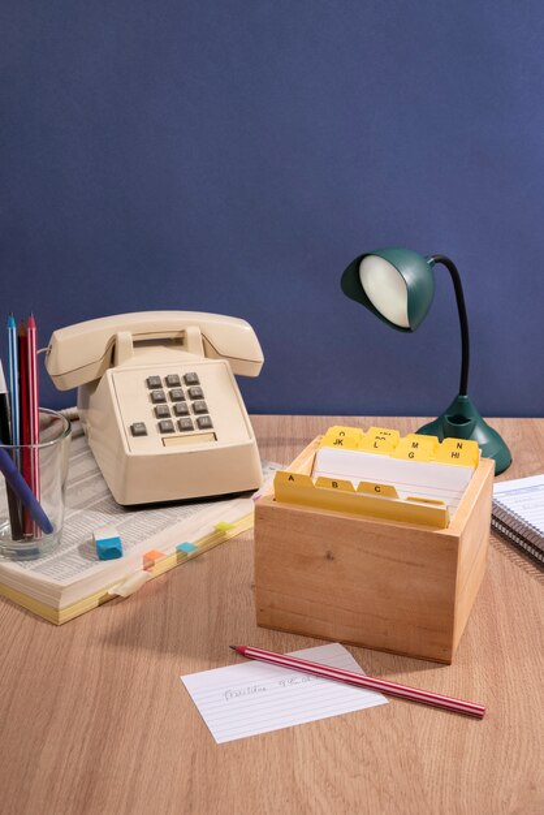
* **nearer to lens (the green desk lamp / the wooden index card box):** the wooden index card box
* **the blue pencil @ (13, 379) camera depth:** 45.7 inches
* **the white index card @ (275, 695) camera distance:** 40.4 inches
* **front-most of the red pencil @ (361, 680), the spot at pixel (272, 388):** the red pencil @ (361, 680)
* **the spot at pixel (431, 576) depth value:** 41.2 inches
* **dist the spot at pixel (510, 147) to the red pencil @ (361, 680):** 26.6 inches
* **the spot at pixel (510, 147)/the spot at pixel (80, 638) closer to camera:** the spot at pixel (80, 638)
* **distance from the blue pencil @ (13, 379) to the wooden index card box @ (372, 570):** 12.9 inches
